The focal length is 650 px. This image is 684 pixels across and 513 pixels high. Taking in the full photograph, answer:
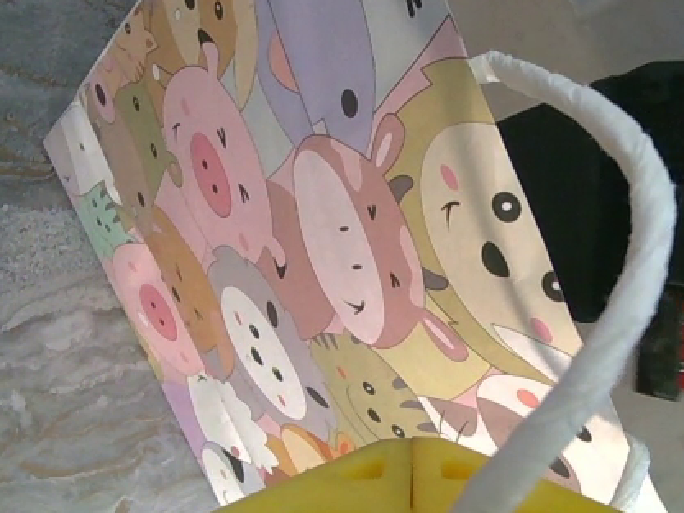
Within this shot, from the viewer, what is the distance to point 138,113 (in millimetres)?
235

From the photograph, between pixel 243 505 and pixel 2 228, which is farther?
pixel 2 228

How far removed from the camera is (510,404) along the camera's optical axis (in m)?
0.139

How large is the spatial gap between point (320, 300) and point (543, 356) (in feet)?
0.230

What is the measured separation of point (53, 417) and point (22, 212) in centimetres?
9.7

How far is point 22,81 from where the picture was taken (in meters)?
0.329

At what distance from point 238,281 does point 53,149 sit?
0.529 feet

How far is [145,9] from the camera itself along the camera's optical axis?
0.204m

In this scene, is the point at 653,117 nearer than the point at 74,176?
Yes

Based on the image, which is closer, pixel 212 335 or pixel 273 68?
pixel 273 68

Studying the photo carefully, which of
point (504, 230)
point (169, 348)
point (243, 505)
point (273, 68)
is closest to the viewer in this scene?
point (243, 505)

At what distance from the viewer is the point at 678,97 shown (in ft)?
0.403

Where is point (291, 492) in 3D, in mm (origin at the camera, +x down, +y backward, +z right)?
(27, -75, -6)

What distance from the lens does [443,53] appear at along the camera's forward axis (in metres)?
0.115

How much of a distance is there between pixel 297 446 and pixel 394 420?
0.072 metres

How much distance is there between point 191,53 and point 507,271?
0.385 ft

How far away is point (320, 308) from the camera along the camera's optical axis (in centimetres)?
18.0

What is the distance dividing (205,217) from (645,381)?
0.145 metres

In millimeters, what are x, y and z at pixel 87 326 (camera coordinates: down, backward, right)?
(34, -325, -123)

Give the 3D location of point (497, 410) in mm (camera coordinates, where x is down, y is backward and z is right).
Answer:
(34, -142, 35)

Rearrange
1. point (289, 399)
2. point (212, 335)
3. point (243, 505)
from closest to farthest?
point (243, 505) → point (289, 399) → point (212, 335)

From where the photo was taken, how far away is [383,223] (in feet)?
0.471

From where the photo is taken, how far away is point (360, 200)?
14.6 centimetres
